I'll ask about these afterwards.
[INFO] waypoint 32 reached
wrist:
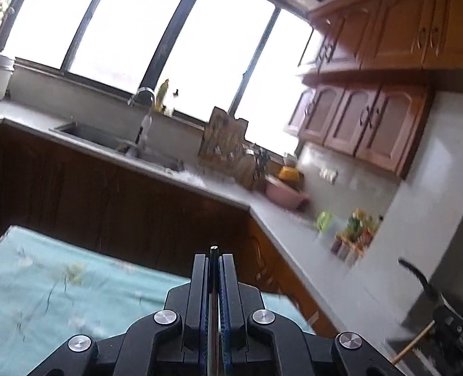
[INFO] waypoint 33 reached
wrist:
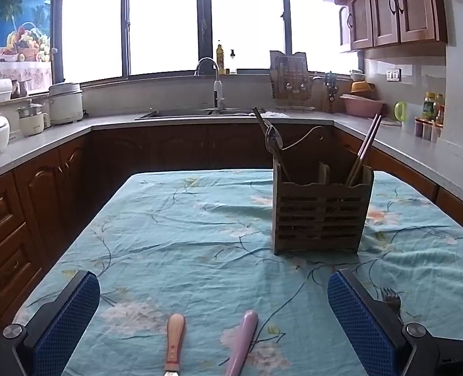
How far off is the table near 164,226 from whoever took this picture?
0.56 metres.

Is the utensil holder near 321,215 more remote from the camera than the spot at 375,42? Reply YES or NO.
NO.

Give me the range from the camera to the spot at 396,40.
1.22 metres.

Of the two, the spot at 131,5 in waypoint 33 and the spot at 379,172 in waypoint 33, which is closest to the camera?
The spot at 379,172 in waypoint 33.

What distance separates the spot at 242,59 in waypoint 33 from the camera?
2.22 metres.

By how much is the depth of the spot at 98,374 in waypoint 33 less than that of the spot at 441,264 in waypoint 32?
0.51 metres.

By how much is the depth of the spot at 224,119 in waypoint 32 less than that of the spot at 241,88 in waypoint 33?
0.44 metres.

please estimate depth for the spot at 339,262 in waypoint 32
1.15 metres.

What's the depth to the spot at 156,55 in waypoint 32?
1.62 metres.

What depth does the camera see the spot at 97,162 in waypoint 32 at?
1.17 metres.

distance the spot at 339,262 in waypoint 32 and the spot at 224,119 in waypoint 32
1.11 metres.

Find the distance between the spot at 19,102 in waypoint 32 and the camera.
1.46 metres.

